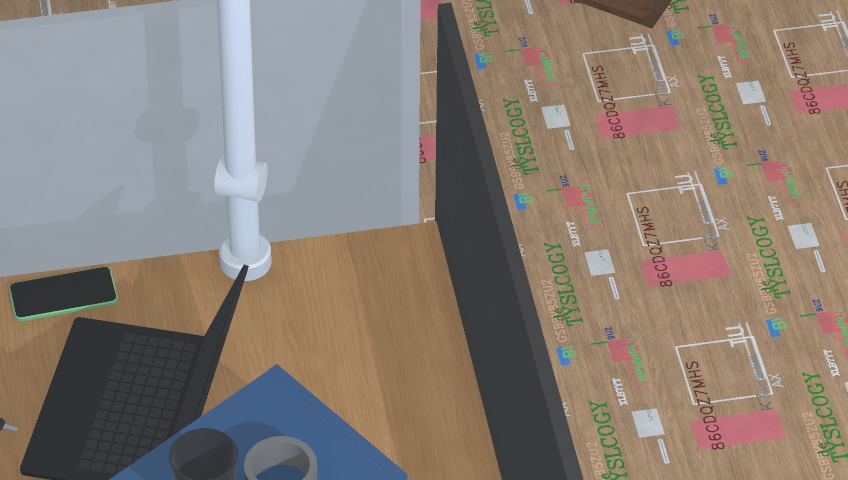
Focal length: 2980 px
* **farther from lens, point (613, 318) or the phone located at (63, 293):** Point (613, 318)
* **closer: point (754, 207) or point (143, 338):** Point (143, 338)
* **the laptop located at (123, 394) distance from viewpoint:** 14 ft
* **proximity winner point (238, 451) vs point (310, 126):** Point (238, 451)
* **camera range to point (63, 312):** 15 ft
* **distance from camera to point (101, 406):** 14 ft
